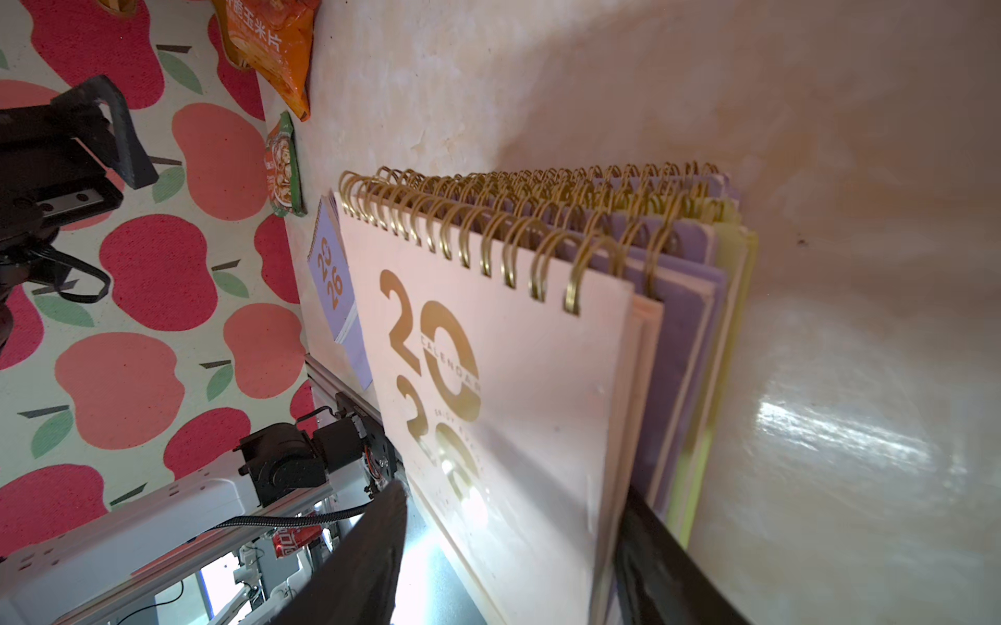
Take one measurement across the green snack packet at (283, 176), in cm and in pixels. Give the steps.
Actual size: about 13.1 cm
Opposite edges: (276, 125), (289, 212)
Size in the image = sqrt((289 - 276)^2 + (212 - 125)^2) = 88 px
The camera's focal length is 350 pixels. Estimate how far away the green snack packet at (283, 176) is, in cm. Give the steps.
Depth = focal length * actual size / size in the image = 350 * 13.1 / 88 = 52.1 cm
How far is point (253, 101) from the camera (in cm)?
66.4
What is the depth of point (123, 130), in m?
0.232
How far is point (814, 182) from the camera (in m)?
0.123
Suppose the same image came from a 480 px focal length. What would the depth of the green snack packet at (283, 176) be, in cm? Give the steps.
Depth = focal length * actual size / size in the image = 480 * 13.1 / 88 = 71.5 cm
